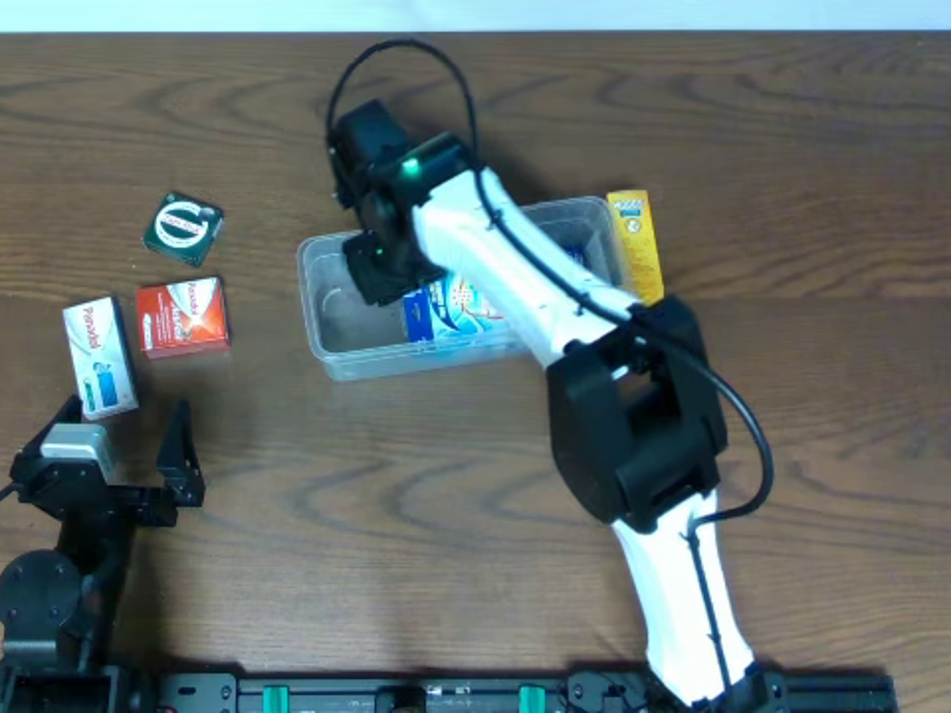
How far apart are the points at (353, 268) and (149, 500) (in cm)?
29.0
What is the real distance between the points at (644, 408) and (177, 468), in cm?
34.3
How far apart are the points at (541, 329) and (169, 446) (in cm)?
30.9
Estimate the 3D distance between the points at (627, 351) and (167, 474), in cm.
35.3
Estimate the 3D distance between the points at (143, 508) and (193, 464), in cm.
6.6
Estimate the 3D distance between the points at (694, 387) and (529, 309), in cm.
10.8
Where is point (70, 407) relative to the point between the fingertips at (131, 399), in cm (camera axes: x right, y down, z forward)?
-4.9, 0.6, -0.9
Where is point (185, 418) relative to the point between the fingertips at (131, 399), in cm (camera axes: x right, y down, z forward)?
4.8, 1.5, -2.0
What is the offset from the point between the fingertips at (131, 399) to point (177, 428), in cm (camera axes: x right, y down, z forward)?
4.5, 2.2, -3.8
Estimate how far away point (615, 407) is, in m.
0.53
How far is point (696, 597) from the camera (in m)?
0.62
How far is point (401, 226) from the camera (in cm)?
68.5
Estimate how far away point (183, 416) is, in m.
0.73
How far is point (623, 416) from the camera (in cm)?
53.2
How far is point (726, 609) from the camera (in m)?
0.64
